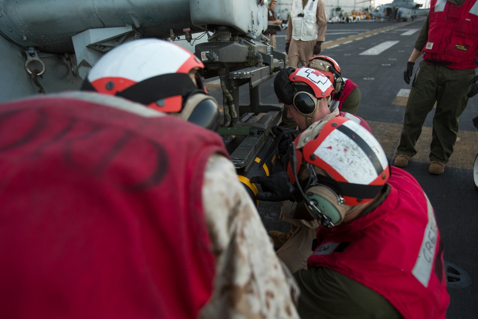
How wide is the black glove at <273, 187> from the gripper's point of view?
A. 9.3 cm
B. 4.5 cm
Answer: A
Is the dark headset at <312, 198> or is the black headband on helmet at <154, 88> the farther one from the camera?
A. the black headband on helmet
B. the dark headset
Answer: B
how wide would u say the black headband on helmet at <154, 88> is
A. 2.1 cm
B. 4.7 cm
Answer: B
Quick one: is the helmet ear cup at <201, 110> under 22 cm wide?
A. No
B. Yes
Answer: B
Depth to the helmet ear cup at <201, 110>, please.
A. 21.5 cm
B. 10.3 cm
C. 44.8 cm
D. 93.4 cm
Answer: D
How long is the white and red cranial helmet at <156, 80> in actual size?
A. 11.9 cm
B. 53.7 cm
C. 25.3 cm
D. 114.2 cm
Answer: C
